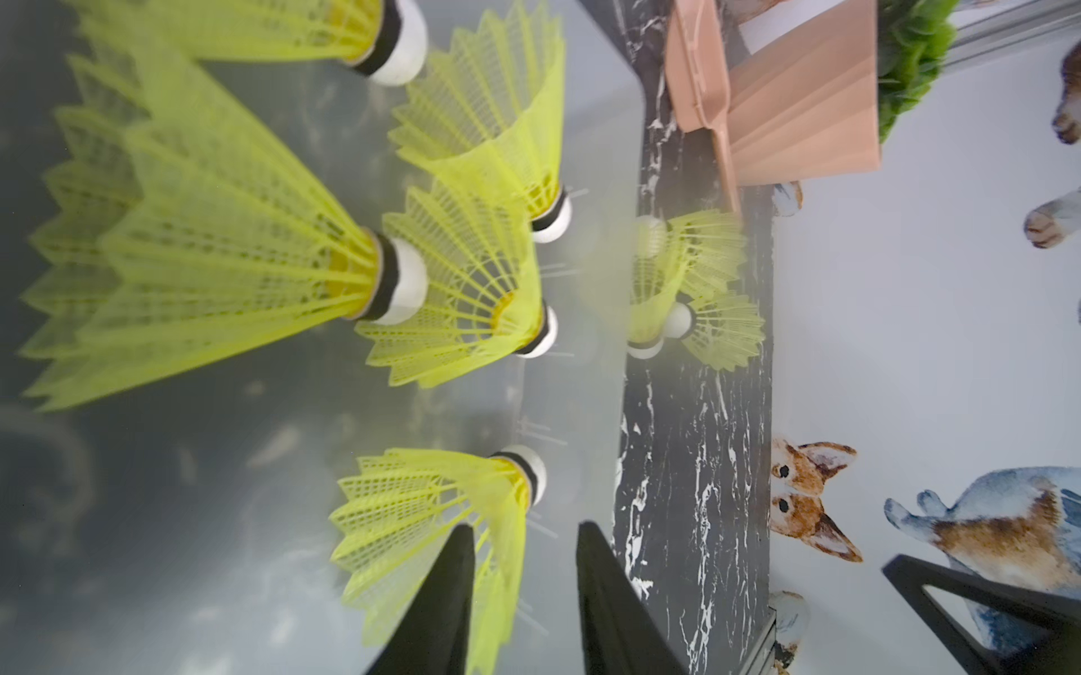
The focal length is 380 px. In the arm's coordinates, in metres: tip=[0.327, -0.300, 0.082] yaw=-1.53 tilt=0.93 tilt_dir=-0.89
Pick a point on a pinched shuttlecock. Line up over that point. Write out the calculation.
Pinched shuttlecock: at (414, 493)
Where the gripper would land: (407, 483)
Offset right in the image ≈ 0.004 m
Offset up in the image ≈ -0.005 m
Image right, in the arm's axes = (cos(yaw), sin(yaw)) = (cos(-1.53), sin(-1.53)) = (0.041, -0.999)
Image up, in the arm's axes = (-sin(yaw), cos(yaw)) = (0.999, 0.041)
Move = offset right · image right + offset up · image up = 0.004 · (0.041, -0.999) + (-0.005) · (0.999, 0.041) = (-0.005, -0.004) m
Target = tip + move = (0.327, -0.300) + (-0.005, -0.004) = (0.322, -0.304) m
Distance to move = √((-0.005)² + (-0.004)²) = 0.006 m
Lined up before the move (within 0.02 m)? 0.006 < 0.02, so yes
